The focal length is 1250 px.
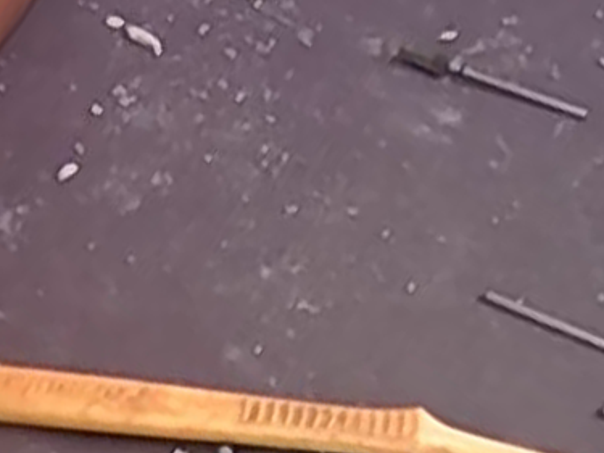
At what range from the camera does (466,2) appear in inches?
14.11

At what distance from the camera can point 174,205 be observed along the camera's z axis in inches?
11.71

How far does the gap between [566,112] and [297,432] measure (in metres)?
0.130

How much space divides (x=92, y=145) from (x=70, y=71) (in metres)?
0.030

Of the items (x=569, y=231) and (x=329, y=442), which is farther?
(x=569, y=231)

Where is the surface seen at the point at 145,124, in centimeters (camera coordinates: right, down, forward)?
(-3.9, -2.6, 31.4)

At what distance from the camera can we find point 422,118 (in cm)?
32.4

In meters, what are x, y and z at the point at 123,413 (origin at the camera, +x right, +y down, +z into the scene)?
(-0.035, 0.037, 0.247)

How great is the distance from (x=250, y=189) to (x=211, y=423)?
0.074 metres

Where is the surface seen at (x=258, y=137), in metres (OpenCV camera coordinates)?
(-0.011, -0.022, 0.313)

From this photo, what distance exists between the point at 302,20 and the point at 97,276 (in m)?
0.107

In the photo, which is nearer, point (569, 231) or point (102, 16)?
point (569, 231)

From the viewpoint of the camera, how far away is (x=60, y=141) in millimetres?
308

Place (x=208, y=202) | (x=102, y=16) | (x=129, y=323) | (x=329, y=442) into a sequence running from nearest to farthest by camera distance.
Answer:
(x=329, y=442), (x=129, y=323), (x=208, y=202), (x=102, y=16)

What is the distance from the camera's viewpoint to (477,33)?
0.349m

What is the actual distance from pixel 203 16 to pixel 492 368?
5.19 inches

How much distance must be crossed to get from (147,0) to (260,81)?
0.044 metres

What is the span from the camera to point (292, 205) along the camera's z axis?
11.82 inches

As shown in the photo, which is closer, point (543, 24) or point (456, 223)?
point (456, 223)

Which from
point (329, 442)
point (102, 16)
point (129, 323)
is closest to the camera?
point (329, 442)

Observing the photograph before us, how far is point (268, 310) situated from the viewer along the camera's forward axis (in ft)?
0.914

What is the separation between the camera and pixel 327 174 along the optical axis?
307mm

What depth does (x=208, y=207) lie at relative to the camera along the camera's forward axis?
0.297 metres
